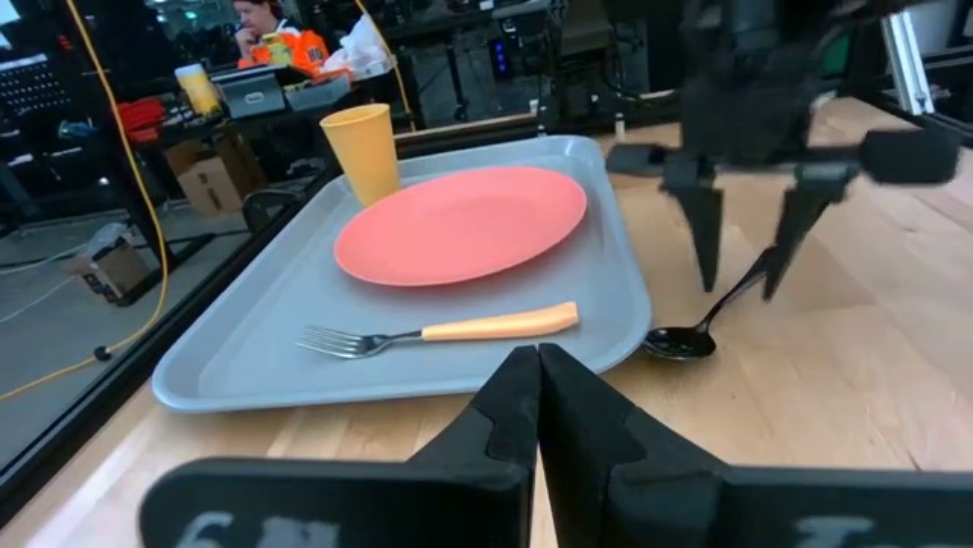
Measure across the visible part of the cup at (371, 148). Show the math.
Real size ~ 6.6 cm
Edge pixels: (341, 164), (393, 138)
Apparent size = sqrt((393 - 341)**2 + (164 - 138)**2) = 58 px
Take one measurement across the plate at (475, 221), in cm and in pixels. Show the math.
Real size ~ 23.7 cm
Edge pixels: (338, 262), (584, 192)
Apparent size = sqrt((584 - 338)**2 + (262 - 192)**2) = 256 px
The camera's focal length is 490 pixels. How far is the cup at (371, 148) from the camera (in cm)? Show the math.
Distance from the camera = focal length * real size / apparent size = 490 * 6.6 / 58 = 55.8 cm
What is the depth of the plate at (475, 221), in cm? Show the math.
Distance from the camera = focal length * real size / apparent size = 490 * 23.7 / 256 = 45.4 cm
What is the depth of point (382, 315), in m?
0.395
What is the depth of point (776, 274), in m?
0.296
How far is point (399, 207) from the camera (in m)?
0.538
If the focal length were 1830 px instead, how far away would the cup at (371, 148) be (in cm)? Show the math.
Distance from the camera = focal length * real size / apparent size = 1830 * 6.6 / 58 = 208.2 cm
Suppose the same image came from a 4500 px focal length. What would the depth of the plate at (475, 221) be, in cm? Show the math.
Distance from the camera = focal length * real size / apparent size = 4500 * 23.7 / 256 = 416.6 cm
